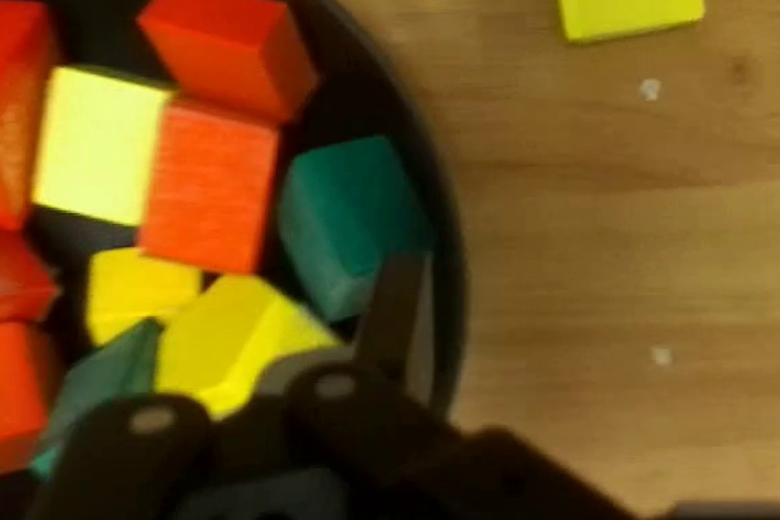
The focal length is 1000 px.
> how wide would u say one of the blocks is
(Unit: centimeters)
2.7 centimetres
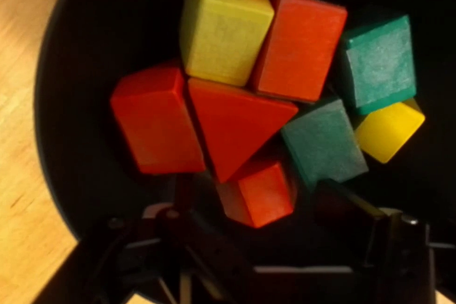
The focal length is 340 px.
> how wide would u say the smaller yellow block seen at [389, 130] is
(Unit: centimeters)
1.9 centimetres
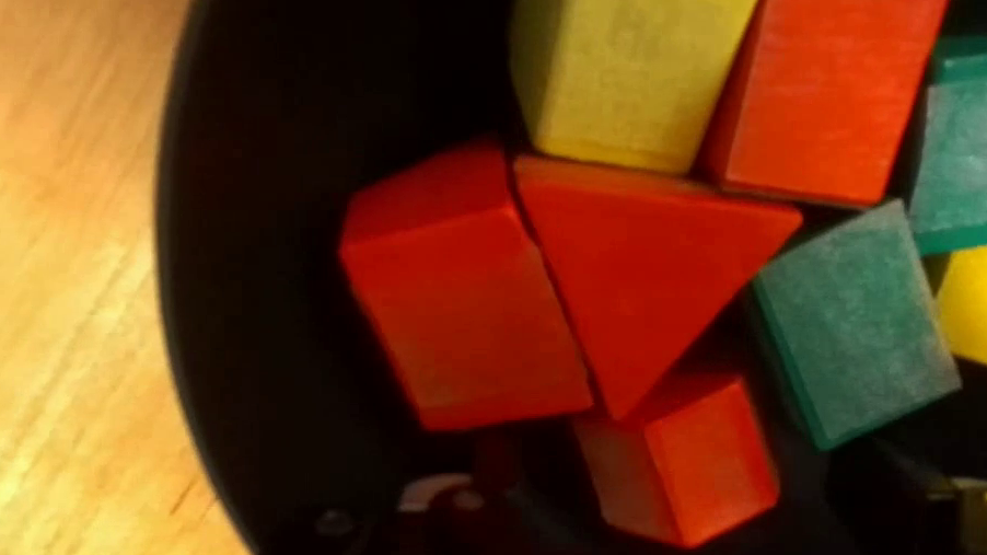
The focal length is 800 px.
> how wide would u say the green block seen at [857, 316] is
(Unit: centimeters)
2.9 centimetres
